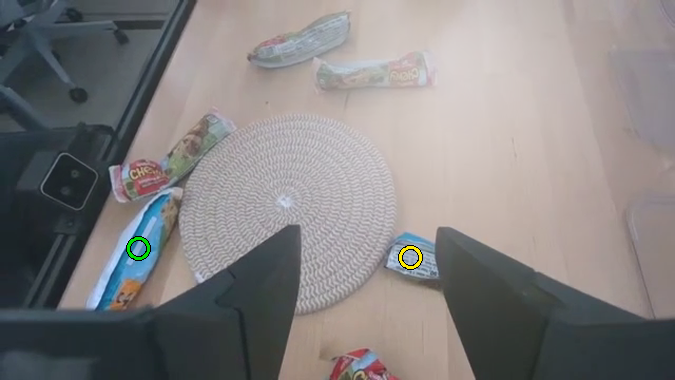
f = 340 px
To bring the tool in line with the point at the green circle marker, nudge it left.
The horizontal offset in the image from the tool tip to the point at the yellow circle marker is 4.6 centimeters to the right.
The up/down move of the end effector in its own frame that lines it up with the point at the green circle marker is 9.4 centimeters down.
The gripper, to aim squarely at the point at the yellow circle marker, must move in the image down.
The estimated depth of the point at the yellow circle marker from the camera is 26.4 centimeters.
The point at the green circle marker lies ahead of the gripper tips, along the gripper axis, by 15.9 centimeters.
